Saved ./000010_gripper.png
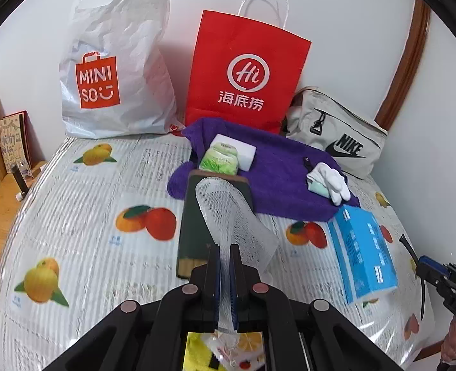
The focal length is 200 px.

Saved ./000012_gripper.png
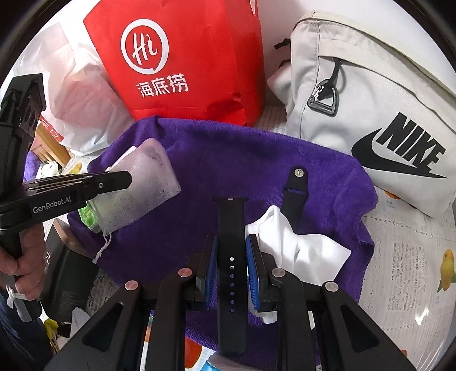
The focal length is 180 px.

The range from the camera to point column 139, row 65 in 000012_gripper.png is 6.4 inches.
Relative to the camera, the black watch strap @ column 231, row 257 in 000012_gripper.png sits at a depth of 4.6 inches.
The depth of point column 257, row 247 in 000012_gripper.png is 4.0 inches.
